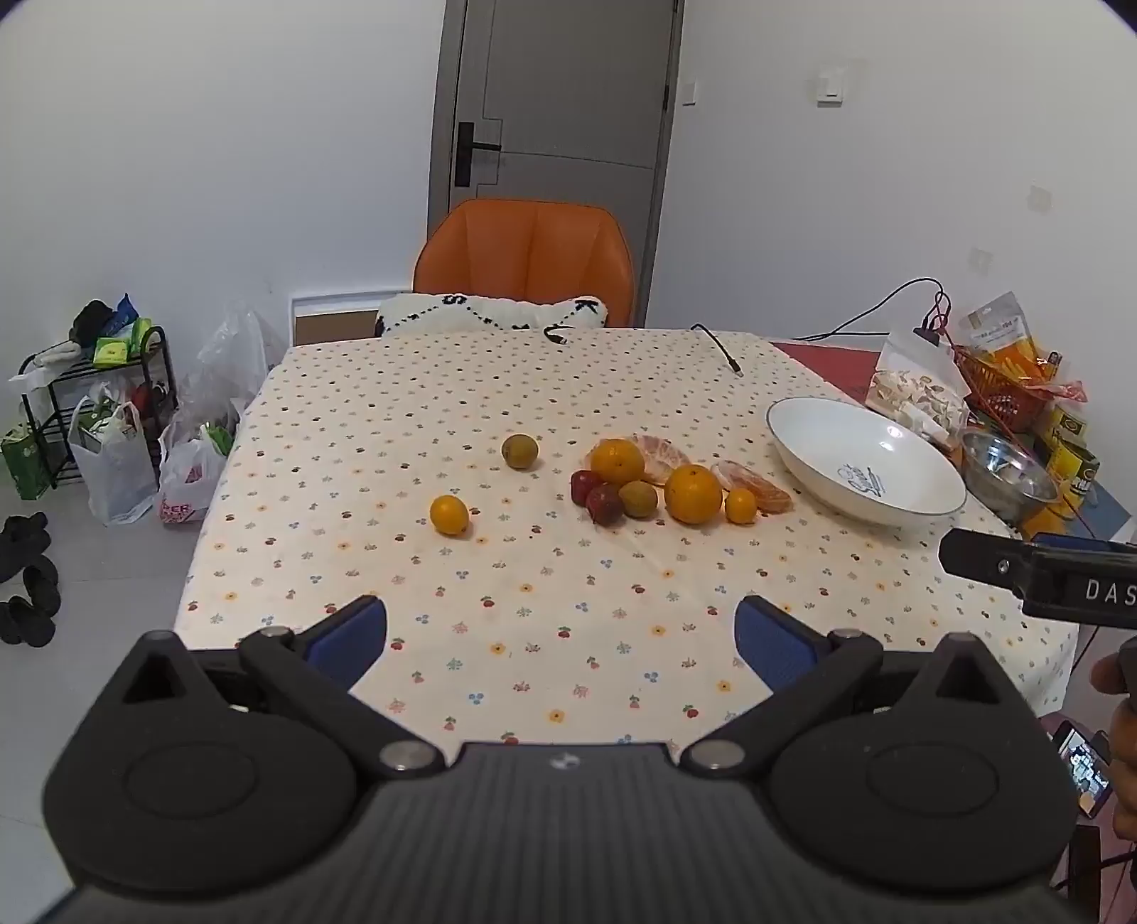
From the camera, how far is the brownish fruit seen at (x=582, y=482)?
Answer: 373 mm
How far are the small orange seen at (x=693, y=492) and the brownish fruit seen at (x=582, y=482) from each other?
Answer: 78 mm
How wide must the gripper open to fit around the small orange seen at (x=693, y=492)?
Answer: 41 mm
